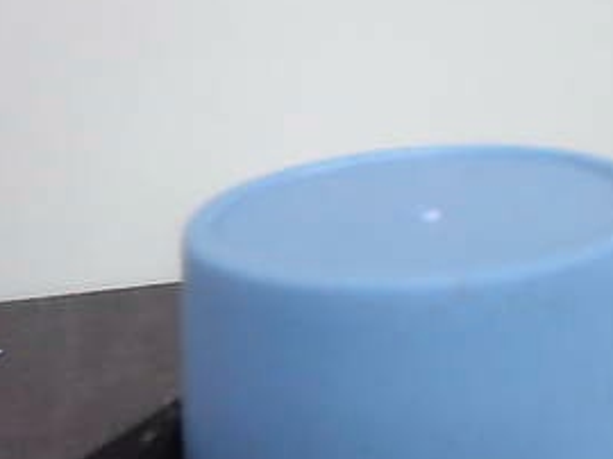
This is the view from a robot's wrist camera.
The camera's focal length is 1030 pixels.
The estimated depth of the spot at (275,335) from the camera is 4.0 inches.
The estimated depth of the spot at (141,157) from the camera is 25.3 inches.
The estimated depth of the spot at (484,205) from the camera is 4.5 inches.
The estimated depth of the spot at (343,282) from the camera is 3.9 inches.
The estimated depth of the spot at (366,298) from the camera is 3.8 inches.
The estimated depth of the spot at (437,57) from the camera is 25.5 inches.
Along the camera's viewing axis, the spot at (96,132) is 24.9 inches out.
